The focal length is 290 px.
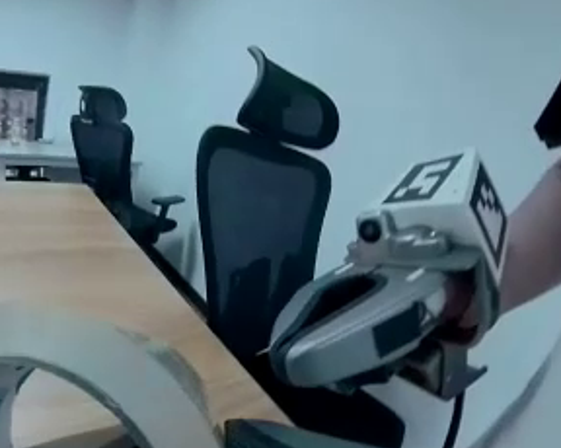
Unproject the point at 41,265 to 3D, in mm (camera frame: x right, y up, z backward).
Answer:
(-383, -60, -371)

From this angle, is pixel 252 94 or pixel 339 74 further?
pixel 339 74

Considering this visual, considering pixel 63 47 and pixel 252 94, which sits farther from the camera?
pixel 63 47

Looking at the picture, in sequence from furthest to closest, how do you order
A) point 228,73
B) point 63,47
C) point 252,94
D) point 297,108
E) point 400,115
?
point 63,47 → point 228,73 → point 400,115 → point 297,108 → point 252,94

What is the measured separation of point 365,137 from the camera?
42.00 inches

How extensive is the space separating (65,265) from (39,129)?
93.82 inches

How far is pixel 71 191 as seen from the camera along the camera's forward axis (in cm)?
80.9

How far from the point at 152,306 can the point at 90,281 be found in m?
0.12

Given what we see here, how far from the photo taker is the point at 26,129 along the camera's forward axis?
1.83 metres

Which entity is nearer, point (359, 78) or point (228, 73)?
point (359, 78)

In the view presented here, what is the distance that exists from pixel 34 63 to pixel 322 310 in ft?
9.07

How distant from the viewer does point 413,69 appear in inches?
37.22

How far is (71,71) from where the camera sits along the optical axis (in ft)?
6.26

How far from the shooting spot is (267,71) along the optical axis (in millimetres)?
510

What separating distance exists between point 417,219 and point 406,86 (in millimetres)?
941

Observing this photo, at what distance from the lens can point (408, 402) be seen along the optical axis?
837 millimetres

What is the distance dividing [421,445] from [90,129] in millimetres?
1798

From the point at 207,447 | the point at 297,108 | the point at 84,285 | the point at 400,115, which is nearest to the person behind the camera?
the point at 207,447

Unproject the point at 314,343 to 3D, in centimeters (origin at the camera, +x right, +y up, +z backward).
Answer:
(1.9, -6.0, -14.7)

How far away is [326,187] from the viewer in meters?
0.80

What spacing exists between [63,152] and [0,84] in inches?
38.68

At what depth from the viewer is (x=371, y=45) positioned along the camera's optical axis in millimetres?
1037

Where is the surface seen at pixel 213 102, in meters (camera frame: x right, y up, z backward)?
(-0.351, 0.706, -1.631)
